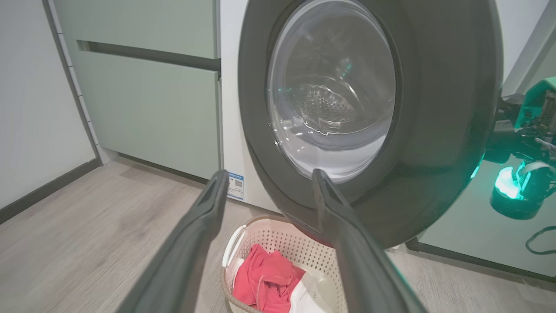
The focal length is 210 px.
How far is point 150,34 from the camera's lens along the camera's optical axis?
21.97 inches

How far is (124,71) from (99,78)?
13.3 cm

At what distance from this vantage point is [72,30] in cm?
63.6

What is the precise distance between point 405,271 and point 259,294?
0.479 meters

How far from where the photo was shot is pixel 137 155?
2.795 feet

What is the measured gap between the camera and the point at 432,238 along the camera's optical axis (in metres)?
0.615

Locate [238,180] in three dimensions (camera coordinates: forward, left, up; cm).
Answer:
(73.4, 13.1, -10.3)

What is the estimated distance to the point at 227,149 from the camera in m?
0.680

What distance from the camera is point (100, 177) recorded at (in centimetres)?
88.0

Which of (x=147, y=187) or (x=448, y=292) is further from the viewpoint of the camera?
(x=147, y=187)

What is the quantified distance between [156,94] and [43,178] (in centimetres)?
55.3

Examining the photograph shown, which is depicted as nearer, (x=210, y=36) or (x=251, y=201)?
(x=210, y=36)

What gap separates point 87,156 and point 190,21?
2.533 feet

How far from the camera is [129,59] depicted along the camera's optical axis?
625 millimetres

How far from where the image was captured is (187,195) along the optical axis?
836 millimetres

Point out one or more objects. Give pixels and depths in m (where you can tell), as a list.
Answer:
- clear glass bowl (329, 86)
- white washing machine (230, 109): 0.598 m

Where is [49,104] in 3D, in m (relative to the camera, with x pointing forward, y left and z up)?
(0.700, 0.782, 0.155)

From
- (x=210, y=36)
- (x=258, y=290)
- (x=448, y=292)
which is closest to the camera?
(x=258, y=290)
